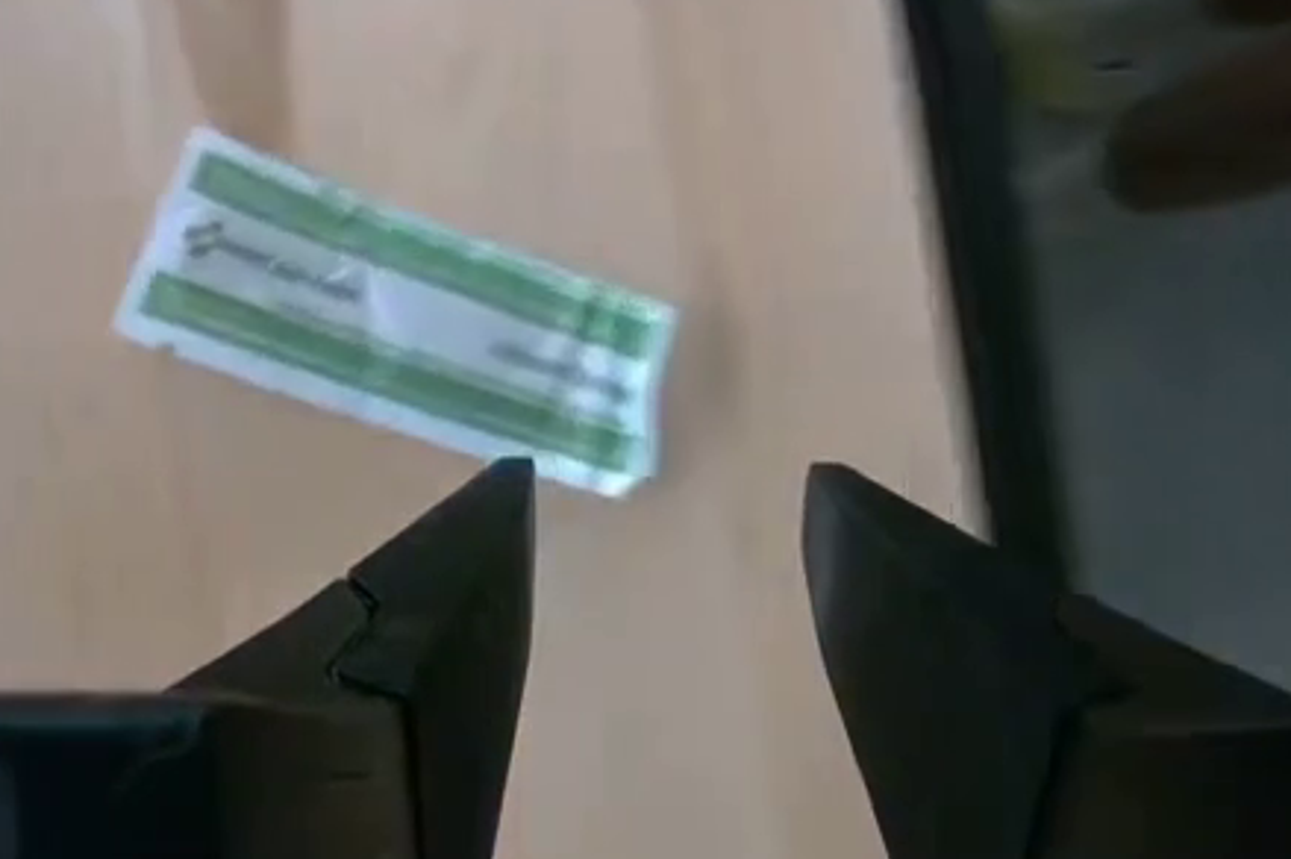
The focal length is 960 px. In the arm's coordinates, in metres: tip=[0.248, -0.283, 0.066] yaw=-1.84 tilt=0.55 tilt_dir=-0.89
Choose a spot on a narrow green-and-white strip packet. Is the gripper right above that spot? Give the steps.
Narrow green-and-white strip packet: at (307, 289)
Spot straight below the gripper: (532, 496)
Offset right in the image: about -0.038 m
Offset up in the image: about 0.034 m
Image right, in the arm's axes = (cos(yaw), sin(yaw)) = (cos(-1.84), sin(-1.84)) = (-0.266, -0.964)
Image up, in the arm's axes = (-sin(yaw), cos(yaw)) = (0.964, -0.266)
Move = offset right * image right + offset up * image up = -0.038 * (-0.266, -0.964) + 0.034 * (0.964, -0.266) = (0.043, 0.028) m
Goal = tip + move = (0.248, -0.283) + (0.043, 0.028) = (0.291, -0.255) m
Distance to move = sqrt(0.043^2 + 0.028^2) = 0.051 m
Lined up (within 0.02 m)? 0.051 >= 0.02, so no
